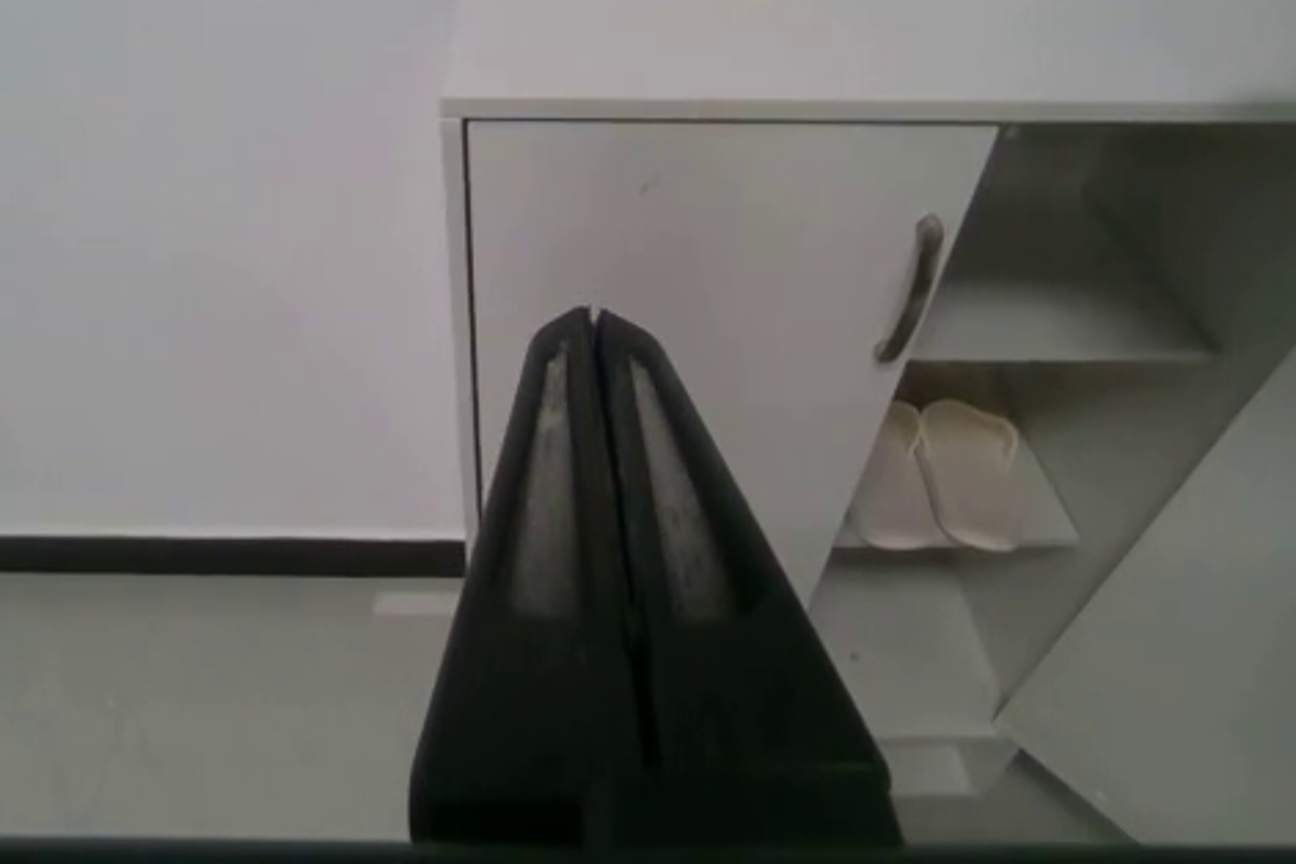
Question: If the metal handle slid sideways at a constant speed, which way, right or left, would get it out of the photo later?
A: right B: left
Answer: B

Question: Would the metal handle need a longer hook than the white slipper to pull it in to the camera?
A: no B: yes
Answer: A

